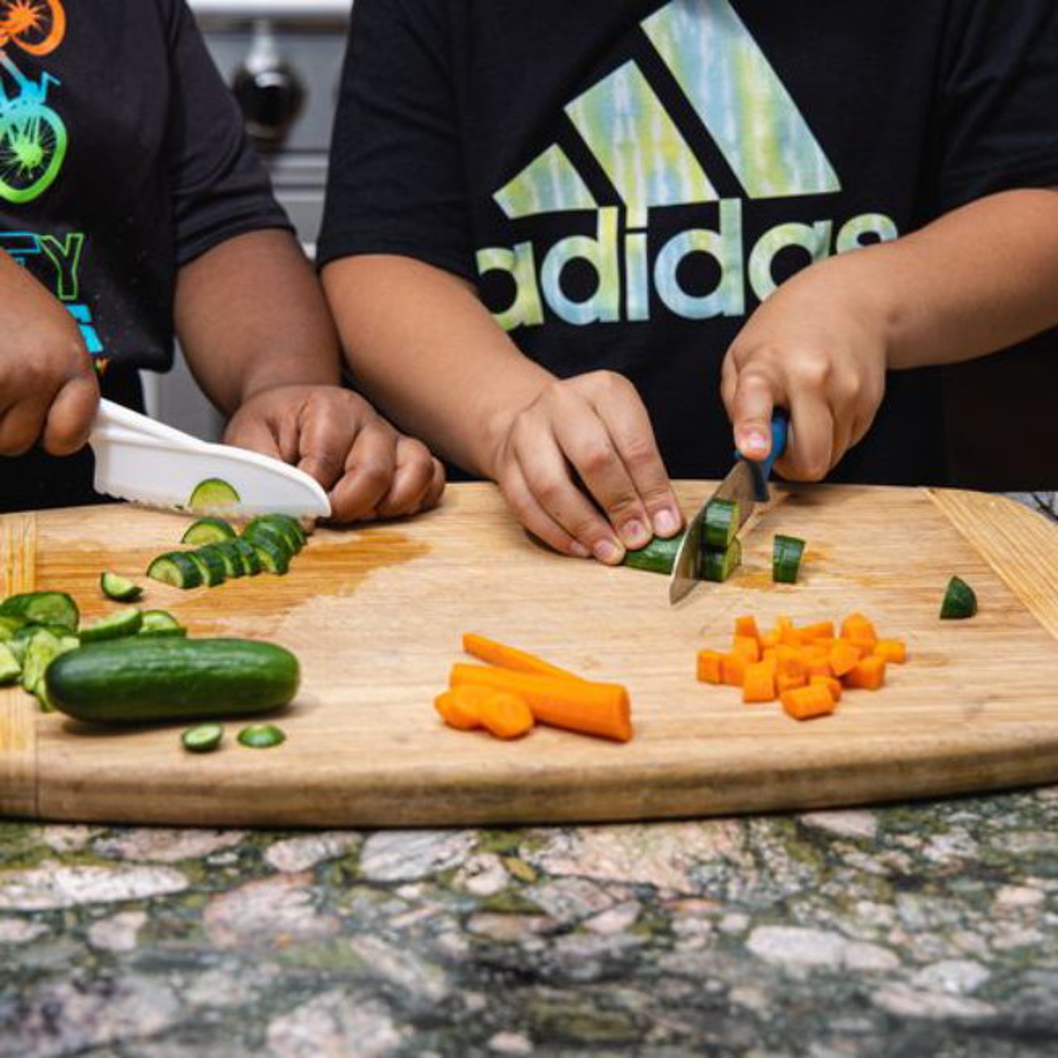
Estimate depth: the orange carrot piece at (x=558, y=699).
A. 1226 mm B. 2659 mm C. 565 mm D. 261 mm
A. 1226 mm
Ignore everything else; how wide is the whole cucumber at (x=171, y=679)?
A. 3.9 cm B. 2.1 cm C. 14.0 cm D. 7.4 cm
A. 3.9 cm
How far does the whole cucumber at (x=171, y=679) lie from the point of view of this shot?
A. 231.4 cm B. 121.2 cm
B. 121.2 cm
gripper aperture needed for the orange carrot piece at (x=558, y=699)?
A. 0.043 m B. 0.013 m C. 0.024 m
C. 0.024 m
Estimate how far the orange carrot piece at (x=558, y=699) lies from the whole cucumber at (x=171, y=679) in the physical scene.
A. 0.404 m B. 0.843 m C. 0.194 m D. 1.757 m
C. 0.194 m
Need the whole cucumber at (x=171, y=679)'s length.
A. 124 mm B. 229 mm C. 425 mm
A. 124 mm
